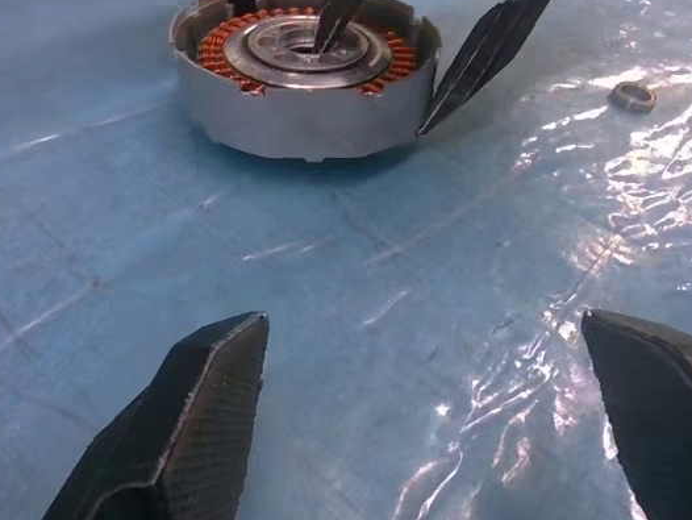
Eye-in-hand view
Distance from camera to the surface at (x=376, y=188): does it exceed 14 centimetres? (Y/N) Y
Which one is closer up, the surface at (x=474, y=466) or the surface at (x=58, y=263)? surface at (x=474, y=466)
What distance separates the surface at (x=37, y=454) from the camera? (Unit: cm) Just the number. 11.7
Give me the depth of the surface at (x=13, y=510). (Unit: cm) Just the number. 11.0
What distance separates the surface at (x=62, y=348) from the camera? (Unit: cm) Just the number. 13.6
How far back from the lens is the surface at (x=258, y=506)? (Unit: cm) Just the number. 11.2
